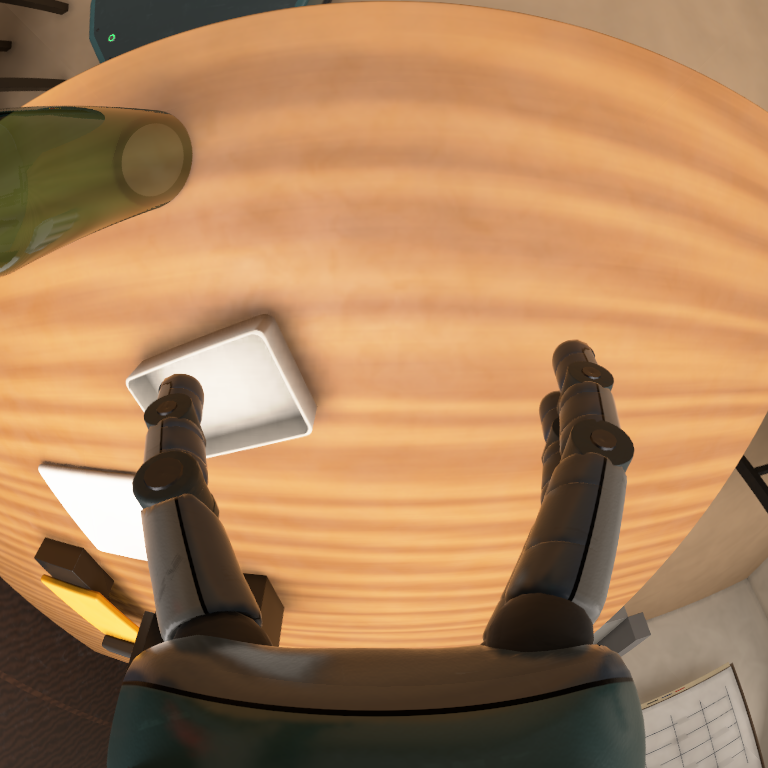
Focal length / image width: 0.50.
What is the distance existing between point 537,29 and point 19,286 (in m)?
0.44

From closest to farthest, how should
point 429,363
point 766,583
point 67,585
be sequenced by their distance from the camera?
point 429,363 < point 67,585 < point 766,583

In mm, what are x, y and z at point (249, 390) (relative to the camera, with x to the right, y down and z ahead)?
(-104, 5, 286)

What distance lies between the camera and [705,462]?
1.180 ft

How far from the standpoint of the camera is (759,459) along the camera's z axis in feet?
5.02

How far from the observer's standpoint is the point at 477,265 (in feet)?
0.78

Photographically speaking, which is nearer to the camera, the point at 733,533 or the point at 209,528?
the point at 209,528

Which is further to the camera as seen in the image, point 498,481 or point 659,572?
point 659,572

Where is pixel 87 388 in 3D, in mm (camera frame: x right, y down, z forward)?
(-278, 4, 287)

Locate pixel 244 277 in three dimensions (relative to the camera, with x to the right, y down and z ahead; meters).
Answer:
(-0.093, -0.071, 0.239)

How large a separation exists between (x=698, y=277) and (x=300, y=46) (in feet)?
1.09

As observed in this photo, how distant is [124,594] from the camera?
0.55m

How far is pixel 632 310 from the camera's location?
25.3cm

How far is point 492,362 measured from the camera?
0.28 m

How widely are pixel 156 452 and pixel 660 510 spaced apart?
0.56 m

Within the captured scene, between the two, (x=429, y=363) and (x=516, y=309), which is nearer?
(x=516, y=309)

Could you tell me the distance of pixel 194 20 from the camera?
1.420 feet

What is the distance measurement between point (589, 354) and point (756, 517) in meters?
3.69

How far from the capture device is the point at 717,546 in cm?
211.2

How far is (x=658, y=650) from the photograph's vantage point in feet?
8.51

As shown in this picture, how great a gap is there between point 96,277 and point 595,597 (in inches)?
13.08

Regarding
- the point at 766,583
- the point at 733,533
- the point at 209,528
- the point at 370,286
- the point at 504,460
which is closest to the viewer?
the point at 209,528

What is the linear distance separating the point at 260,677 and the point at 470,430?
295mm
